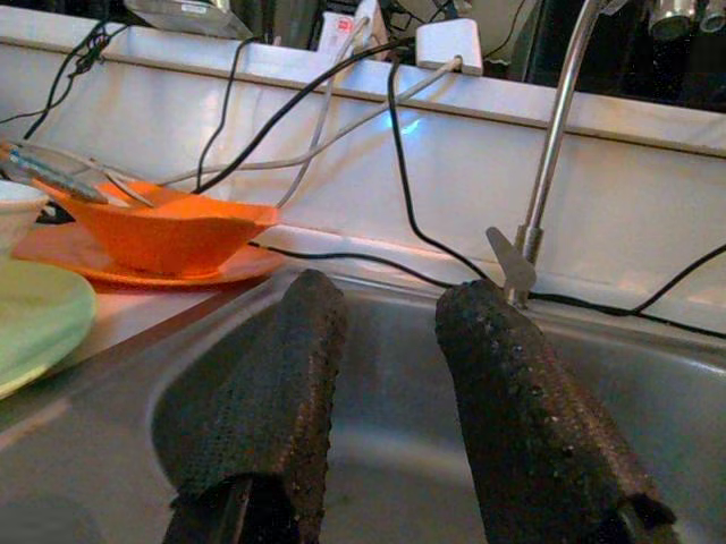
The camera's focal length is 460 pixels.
| less depth (the spot at pixel x=85, y=494 vs the spot at pixel x=271, y=85) | spot at pixel x=85, y=494 |
| closer one (the spot at pixel x=581, y=40, the spot at pixel x=67, y=39) | spot at pixel x=581, y=40 |
| depth at the spot at pixel x=89, y=306 (millimeters) | 254 |
| the spot at pixel x=698, y=183 depth (from camera) (millimeters) | 500 |
